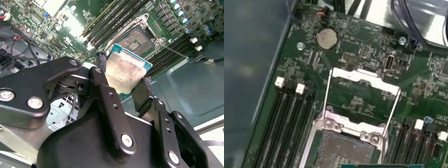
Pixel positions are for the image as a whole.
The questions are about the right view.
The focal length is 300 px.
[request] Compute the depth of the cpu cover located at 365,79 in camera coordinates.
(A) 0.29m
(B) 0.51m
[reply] (A) 0.29m
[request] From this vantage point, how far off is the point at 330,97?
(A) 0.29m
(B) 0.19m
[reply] (A) 0.29m
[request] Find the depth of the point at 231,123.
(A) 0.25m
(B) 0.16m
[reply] (A) 0.25m
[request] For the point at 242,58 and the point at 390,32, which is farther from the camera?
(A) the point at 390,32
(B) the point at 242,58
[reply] (A) the point at 390,32
